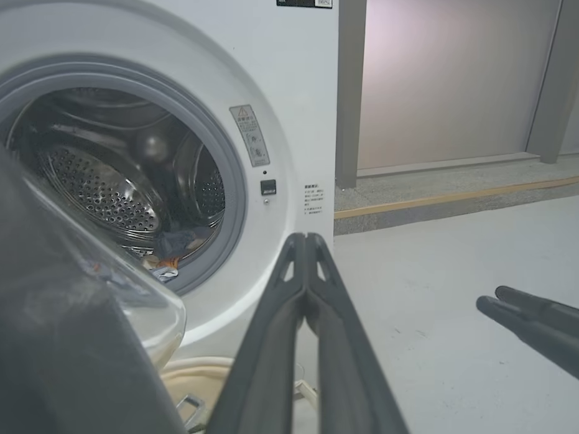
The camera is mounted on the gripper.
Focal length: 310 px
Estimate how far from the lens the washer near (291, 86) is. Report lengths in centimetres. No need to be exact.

38 centimeters

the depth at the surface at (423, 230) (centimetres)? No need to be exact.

126 centimeters

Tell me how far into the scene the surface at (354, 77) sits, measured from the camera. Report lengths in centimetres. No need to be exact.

130 centimeters

